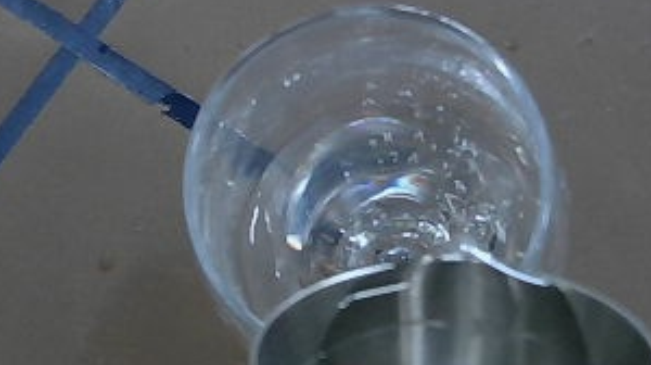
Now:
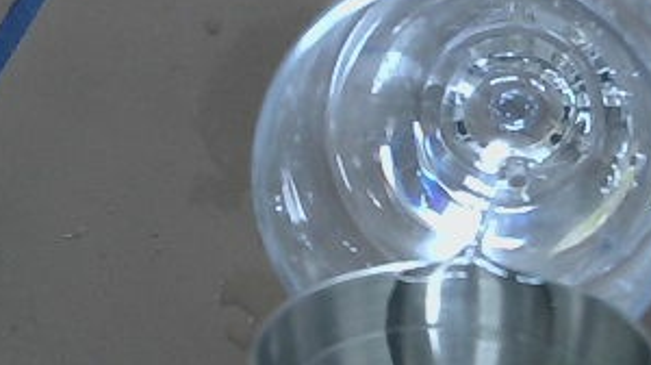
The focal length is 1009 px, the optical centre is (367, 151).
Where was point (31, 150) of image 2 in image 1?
out of view
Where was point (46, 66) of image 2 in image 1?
out of view
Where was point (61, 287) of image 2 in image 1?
out of view
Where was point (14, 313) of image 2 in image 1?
out of view
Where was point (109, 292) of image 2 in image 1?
out of view
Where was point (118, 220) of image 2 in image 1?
out of view
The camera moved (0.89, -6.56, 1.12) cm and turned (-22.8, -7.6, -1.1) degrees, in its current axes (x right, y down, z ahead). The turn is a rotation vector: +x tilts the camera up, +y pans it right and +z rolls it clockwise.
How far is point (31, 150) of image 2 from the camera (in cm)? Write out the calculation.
Match in image 1: out of view, so can't triangulate
Estimated depth ≈ 37.9 cm
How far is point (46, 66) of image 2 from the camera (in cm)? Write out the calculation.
Match in image 1: out of view, so can't triangulate
Estimated depth ≈ 37.2 cm
